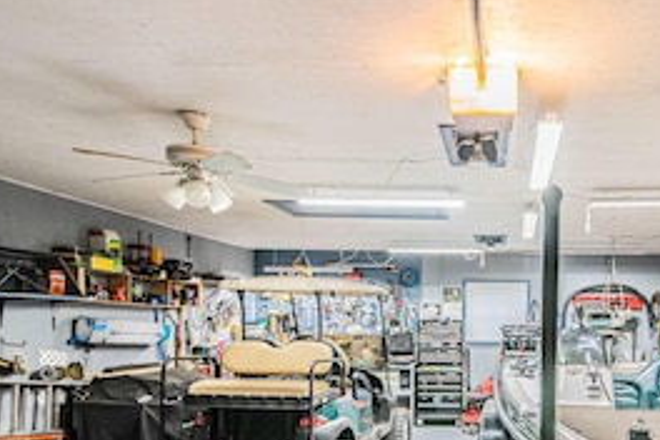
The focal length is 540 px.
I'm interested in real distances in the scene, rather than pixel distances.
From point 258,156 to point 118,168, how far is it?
1220mm

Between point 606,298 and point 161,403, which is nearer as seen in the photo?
point 161,403

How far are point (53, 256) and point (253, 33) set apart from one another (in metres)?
3.67

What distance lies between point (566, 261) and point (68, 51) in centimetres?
799

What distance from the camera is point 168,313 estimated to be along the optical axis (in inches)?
262

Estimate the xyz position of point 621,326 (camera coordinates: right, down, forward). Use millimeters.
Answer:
(4619, 1661, 7447)

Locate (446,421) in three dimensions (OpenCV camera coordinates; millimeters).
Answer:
(1844, 3030, 7587)

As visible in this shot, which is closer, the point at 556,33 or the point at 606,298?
the point at 556,33

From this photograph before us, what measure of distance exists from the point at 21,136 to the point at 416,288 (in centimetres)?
674

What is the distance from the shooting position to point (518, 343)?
23.9 ft

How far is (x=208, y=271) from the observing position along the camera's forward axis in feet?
26.6

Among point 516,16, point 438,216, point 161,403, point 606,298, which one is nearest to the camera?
point 516,16

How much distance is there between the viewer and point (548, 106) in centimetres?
256

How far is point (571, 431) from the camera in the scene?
2590 millimetres

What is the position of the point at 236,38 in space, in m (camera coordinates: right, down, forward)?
(-0.28, -0.66, 2.25)

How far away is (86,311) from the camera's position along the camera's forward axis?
5.58 m

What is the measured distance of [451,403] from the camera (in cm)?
766

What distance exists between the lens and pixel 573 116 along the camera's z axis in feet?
8.84

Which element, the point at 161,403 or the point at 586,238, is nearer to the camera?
the point at 161,403

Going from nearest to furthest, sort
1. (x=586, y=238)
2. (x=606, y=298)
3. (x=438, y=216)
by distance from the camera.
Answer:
(x=438, y=216)
(x=586, y=238)
(x=606, y=298)

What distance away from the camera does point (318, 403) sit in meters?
4.48

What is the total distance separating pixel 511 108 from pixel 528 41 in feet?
0.88

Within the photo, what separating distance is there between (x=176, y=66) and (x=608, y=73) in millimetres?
1833
